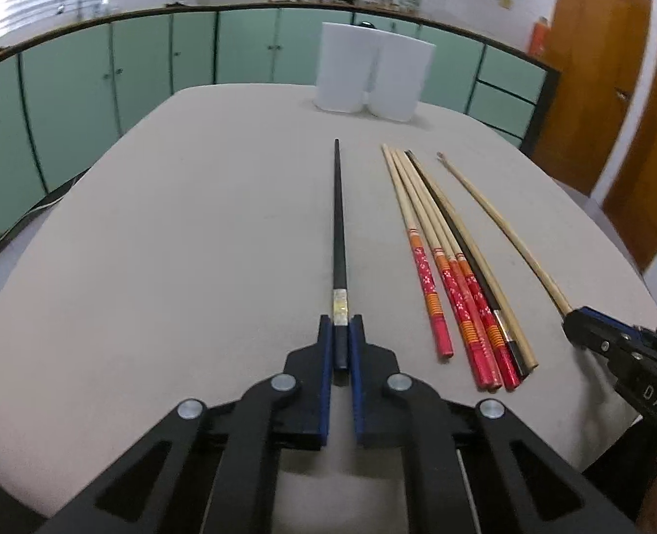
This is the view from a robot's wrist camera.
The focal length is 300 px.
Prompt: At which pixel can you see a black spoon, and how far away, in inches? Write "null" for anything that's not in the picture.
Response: null

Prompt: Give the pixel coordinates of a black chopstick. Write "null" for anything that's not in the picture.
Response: <338, 216>

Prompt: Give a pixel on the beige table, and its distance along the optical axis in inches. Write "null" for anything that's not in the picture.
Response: <167, 250>, 6 in

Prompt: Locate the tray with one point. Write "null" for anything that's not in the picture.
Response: null

